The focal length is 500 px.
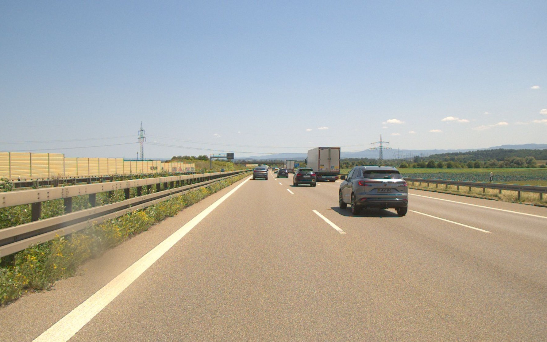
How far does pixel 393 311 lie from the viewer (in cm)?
546

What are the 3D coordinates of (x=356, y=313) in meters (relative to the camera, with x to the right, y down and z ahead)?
(0.90, 1.48, 5.40)

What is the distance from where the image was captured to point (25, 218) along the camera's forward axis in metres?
7.94

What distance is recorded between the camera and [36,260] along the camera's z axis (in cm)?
605

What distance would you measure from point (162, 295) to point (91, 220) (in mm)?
3506

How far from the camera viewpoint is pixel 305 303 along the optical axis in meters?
5.80

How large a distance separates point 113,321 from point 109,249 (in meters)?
4.09

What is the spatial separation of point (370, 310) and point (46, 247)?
15.0 ft

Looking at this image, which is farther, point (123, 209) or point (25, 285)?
point (123, 209)

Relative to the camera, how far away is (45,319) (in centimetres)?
499

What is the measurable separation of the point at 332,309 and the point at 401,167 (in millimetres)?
10441

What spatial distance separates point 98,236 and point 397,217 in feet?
33.6

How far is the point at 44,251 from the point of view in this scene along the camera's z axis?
6.76 meters

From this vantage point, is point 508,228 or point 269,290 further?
point 508,228

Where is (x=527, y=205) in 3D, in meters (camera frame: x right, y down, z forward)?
(11.29, 1.47, 22.08)

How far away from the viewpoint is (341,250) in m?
9.44

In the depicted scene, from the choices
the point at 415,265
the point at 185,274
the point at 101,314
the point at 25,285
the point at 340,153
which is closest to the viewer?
the point at 101,314

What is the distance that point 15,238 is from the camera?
247 inches

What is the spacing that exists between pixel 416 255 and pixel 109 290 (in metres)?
5.38

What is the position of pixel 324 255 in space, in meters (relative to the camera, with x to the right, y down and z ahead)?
(0.91, 1.44, 8.89)

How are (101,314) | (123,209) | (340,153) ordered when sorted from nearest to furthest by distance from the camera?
(101,314)
(123,209)
(340,153)

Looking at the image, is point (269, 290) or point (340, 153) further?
point (340, 153)

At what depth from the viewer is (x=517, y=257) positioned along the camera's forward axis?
8.87 metres
